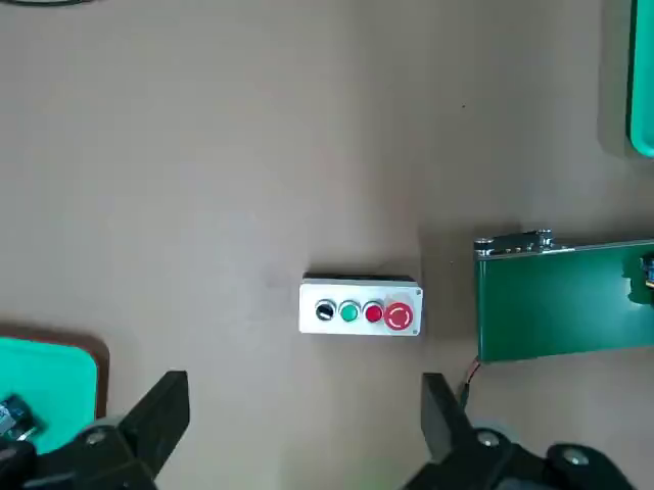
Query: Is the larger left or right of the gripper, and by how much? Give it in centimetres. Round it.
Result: right by 10
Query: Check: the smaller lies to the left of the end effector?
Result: No
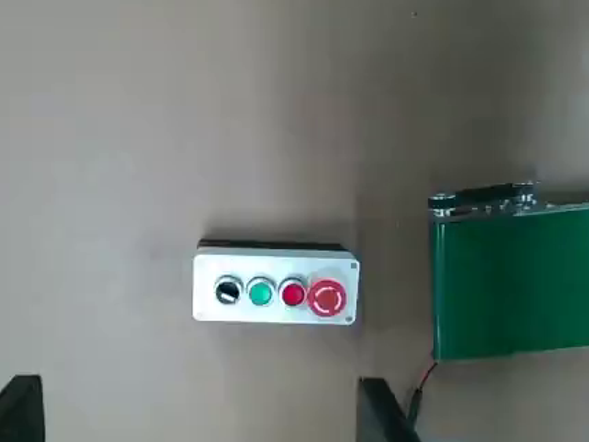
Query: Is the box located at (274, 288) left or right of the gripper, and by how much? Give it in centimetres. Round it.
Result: right by 4
